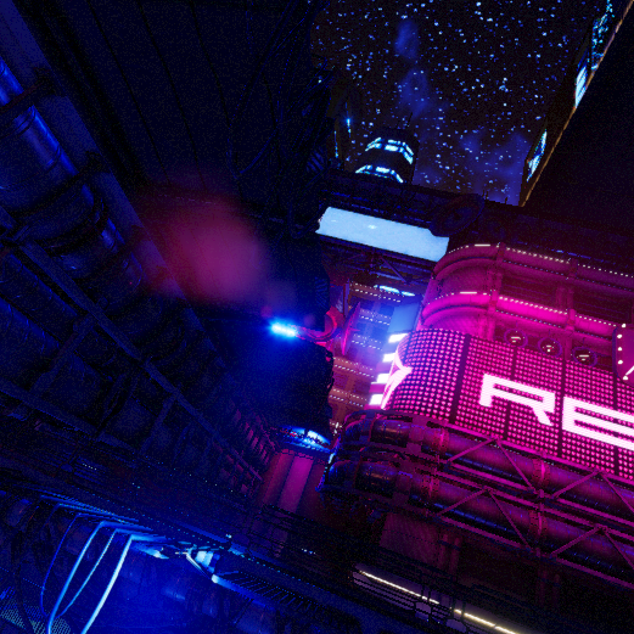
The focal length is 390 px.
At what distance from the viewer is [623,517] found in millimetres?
18081

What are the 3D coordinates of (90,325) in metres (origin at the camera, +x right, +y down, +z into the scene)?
(-5.06, 0.21, 8.84)

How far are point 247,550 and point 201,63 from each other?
1001 centimetres

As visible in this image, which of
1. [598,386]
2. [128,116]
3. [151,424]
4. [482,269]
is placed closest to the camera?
[128,116]

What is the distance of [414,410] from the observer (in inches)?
885

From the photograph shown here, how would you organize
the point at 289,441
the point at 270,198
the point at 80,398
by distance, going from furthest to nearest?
1. the point at 289,441
2. the point at 80,398
3. the point at 270,198

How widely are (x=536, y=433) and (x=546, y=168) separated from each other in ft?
195

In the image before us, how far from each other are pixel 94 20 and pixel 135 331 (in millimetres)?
7203

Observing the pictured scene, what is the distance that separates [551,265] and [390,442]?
18.4 m

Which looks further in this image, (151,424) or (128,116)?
(151,424)

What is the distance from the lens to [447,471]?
20.1 metres

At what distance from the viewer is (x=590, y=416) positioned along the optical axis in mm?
21361

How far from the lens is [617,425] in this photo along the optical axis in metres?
21.0

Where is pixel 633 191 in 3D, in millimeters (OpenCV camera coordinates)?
(43261, -17022, 53007)

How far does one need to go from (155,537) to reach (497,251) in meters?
28.5

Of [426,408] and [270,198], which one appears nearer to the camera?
[270,198]

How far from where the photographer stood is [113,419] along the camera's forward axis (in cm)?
1084

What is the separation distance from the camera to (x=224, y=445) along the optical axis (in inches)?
747

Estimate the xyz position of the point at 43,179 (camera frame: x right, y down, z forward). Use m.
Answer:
(-4.91, -2.45, 7.22)

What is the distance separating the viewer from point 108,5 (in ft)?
19.5

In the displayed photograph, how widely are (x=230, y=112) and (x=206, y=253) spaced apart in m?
4.43

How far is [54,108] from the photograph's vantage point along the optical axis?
739 centimetres

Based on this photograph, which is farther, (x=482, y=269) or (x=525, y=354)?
(x=482, y=269)
